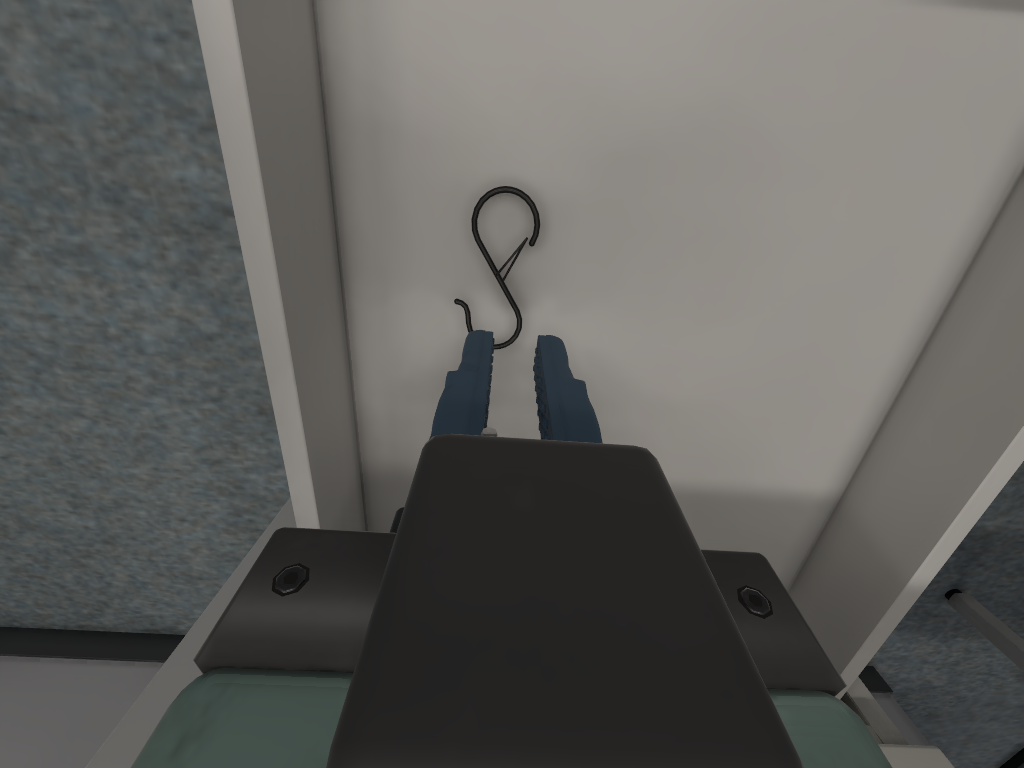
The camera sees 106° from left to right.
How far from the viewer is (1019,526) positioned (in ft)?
3.07

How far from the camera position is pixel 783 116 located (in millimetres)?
176

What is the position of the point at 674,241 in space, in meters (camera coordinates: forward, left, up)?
(0.198, -0.084, 0.073)

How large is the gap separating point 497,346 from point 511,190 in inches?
3.10

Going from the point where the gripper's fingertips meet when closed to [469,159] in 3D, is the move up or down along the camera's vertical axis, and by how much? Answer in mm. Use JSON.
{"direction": "up", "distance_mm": 92}

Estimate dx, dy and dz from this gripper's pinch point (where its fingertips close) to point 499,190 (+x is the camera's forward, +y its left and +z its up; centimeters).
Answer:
(1.6, 0.7, 7.8)

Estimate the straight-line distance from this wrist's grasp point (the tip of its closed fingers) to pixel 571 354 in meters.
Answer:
0.07

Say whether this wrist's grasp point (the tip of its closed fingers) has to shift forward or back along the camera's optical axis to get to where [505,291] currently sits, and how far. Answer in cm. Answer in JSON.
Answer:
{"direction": "forward", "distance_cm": 3.5}

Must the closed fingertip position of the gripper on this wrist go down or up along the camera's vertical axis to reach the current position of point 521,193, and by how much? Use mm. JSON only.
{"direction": "up", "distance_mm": 77}

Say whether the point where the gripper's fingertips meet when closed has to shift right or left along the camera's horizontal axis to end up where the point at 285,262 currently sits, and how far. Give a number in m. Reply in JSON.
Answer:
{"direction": "left", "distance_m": 0.091}

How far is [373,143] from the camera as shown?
0.18 m

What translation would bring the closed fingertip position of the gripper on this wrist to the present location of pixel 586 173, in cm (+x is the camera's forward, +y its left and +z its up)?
(1.7, -3.5, 8.6)

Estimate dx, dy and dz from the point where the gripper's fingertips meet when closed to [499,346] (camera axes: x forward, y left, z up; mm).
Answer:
(48, 8, 6)

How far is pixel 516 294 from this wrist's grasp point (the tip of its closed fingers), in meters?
0.05

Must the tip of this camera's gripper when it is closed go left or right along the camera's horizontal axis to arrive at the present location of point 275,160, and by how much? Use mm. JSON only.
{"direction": "left", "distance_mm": 88}

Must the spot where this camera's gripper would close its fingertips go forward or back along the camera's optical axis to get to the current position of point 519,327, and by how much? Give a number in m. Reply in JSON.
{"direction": "forward", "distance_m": 0.043}

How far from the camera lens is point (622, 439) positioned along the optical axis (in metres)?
0.25

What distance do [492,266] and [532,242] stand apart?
24 millimetres

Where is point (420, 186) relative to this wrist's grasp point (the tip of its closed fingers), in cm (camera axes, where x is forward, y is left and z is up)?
(1.9, 4.5, 8.1)
